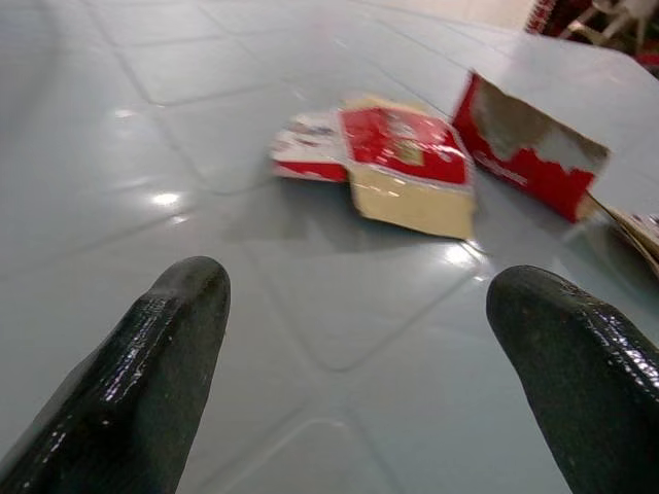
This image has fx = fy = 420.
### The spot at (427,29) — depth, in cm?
It's 52.2 centimetres away.

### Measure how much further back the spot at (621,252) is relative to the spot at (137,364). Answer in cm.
Estimated 16.7 centimetres.

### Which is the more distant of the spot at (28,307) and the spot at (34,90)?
The spot at (34,90) lies farther out.

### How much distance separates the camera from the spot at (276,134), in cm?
26.3 centimetres or so.

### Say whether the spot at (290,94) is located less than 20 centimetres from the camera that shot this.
no

